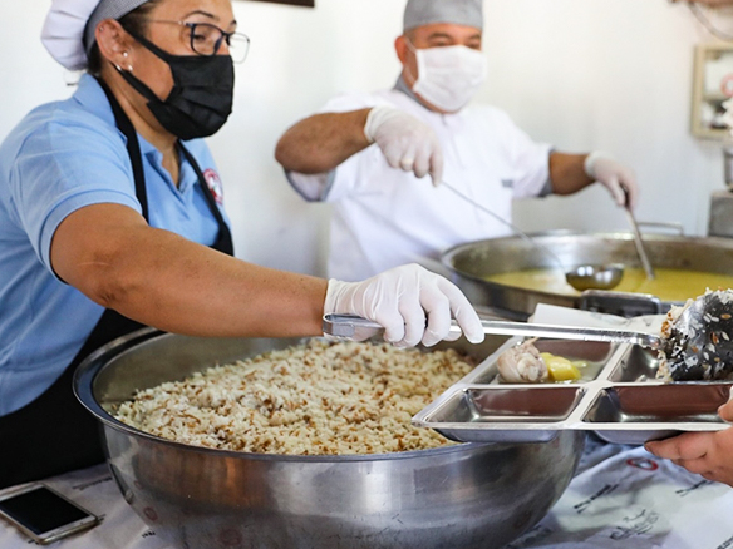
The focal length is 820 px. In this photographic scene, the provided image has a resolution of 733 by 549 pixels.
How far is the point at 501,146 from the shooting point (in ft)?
8.86

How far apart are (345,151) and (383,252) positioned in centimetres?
49

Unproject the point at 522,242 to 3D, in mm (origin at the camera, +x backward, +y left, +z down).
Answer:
(-2200, -422, -86)

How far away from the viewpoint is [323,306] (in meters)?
1.02

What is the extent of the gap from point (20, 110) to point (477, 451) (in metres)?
1.75

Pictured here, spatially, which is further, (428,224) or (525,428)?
(428,224)

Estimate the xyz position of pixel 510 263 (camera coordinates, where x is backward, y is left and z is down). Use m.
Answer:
(-2.19, -0.39, -0.03)

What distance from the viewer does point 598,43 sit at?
3.60 metres

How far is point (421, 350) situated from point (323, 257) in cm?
146

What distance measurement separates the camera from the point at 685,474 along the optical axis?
129 centimetres

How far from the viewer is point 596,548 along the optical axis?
1079mm

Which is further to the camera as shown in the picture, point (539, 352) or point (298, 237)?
point (298, 237)

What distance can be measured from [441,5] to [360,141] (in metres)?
0.67

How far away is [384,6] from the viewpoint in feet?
9.41

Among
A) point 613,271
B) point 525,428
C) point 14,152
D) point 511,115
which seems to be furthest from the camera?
point 511,115

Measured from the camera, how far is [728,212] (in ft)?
7.96

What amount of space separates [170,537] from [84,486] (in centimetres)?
37

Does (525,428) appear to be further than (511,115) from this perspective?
No

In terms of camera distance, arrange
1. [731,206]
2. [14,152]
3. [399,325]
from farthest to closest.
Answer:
1. [731,206]
2. [14,152]
3. [399,325]

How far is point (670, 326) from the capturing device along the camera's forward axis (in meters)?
1.01

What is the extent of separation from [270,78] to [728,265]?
147cm

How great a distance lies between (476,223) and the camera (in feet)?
8.40

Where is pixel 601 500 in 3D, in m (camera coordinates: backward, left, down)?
(-1.23, -0.36, 0.35)
